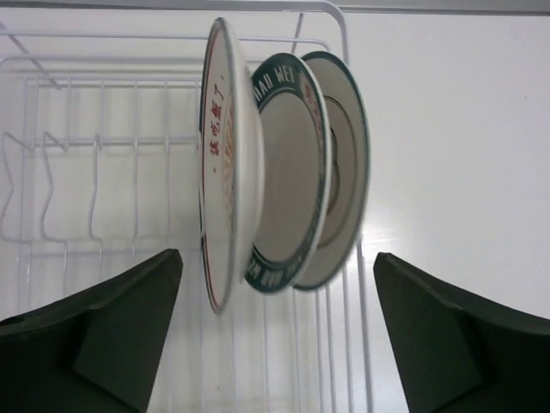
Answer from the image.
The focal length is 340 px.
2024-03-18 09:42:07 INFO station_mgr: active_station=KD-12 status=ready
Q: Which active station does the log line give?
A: The active station is KD-12.
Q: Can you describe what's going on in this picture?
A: A few pieces of round dishware with dark rims stand on edge in a white wire rack on a pale surface. The dark fingers of a gripper reach in from the lower left and lower right. Part of the rack is still empty.
Q: What left-right shift would put the TCP in line with the dish rack at (104, 39)?
A: Left 7.2 inches.
Q: how far in front of the tool tip is the dish rack at (104, 39), along the approach
A: Approx. 11.6 inches.
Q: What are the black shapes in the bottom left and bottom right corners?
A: They are the two fingers of the gripper.
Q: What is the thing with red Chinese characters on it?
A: It's a white dish, likely a bowl or deep plate, standing on its edge.
